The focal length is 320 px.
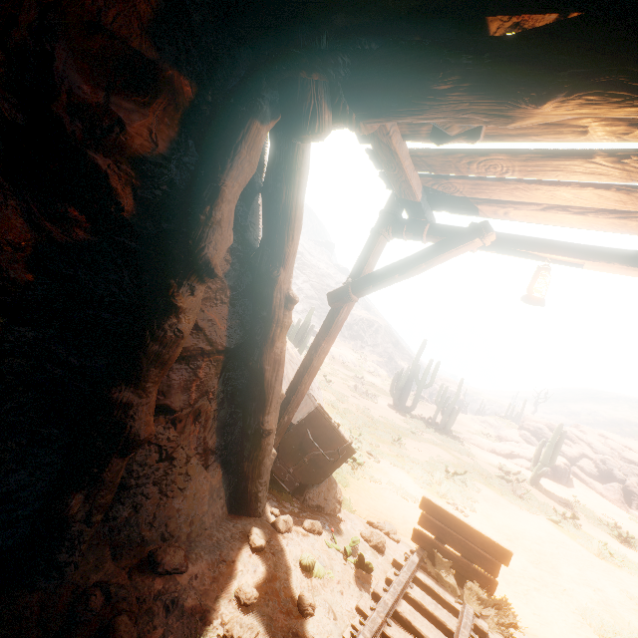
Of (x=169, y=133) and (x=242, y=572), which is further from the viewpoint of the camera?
(x=242, y=572)

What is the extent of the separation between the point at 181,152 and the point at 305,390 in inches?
133

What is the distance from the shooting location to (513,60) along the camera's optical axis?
1572 mm

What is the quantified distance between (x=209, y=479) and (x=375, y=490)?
17.8 feet

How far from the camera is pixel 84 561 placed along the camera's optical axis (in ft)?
7.84

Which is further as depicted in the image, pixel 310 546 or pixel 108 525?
pixel 310 546

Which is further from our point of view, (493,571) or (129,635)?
(493,571)

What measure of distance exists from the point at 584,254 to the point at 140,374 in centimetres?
425

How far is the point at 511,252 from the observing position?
3701 mm

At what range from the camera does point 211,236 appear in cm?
229

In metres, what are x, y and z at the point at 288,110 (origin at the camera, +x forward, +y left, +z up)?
(2.17, 0.21, 1.42)

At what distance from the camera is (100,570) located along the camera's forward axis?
2.41 meters

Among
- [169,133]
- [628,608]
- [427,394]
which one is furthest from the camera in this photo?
[427,394]

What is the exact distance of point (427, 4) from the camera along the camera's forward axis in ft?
5.24

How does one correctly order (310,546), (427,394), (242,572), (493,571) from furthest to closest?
1. (427,394)
2. (493,571)
3. (310,546)
4. (242,572)

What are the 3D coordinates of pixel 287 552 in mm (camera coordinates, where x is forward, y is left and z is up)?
(3457, 340, -2533)

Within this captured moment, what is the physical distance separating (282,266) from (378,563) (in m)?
4.14

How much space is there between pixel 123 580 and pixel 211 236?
2.67m

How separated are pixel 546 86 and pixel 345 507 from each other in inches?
228

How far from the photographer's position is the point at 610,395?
260ft

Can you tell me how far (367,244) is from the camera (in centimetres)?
460

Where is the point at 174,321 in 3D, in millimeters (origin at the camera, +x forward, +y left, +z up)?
(2242, 1012, -18)

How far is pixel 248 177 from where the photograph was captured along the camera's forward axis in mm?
2447
